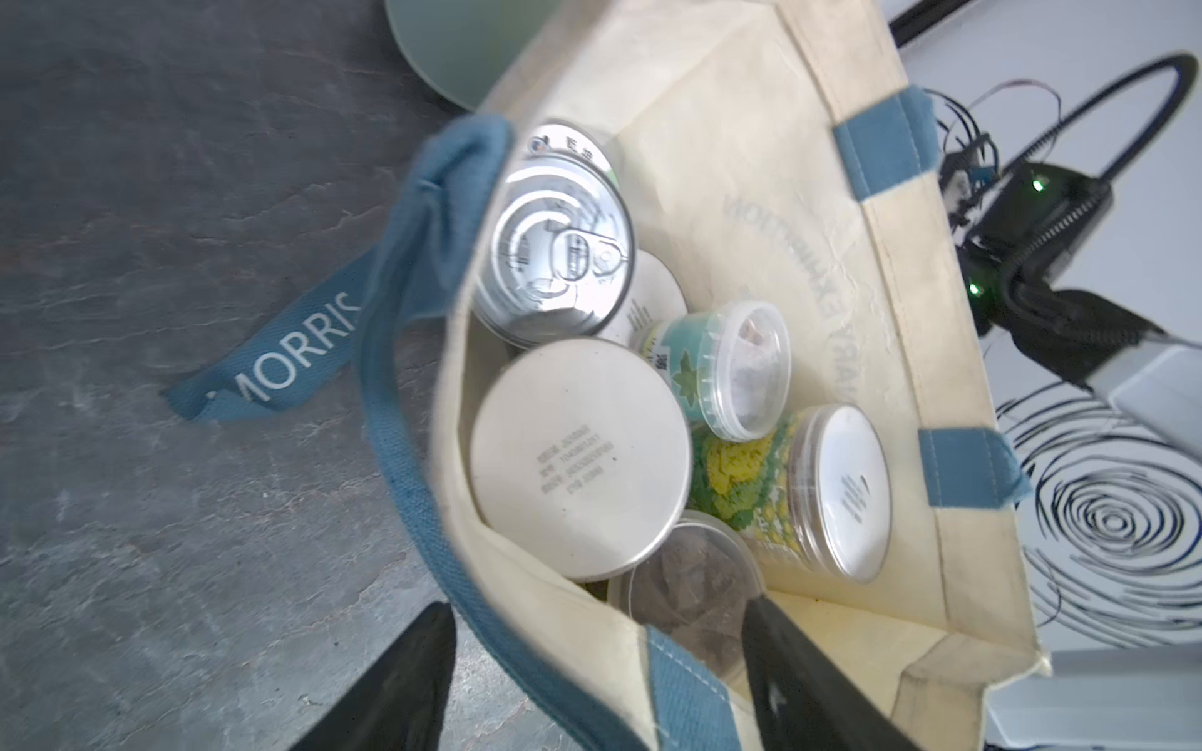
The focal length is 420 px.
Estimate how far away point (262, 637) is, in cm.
21.1
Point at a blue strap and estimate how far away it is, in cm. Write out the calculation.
Position in the image: (886, 139)
Endpoints: (872, 105), (908, 179)
Size in pixels = √((908 − 872)² + (179 − 105)²) = 82 px
Physical size ≈ 3.6 cm
Depth = focal length × physical size ÷ size in pixels = 420 × 3.6 ÷ 82 = 18.4 cm
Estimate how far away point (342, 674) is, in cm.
22.9
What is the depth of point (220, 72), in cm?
23.1
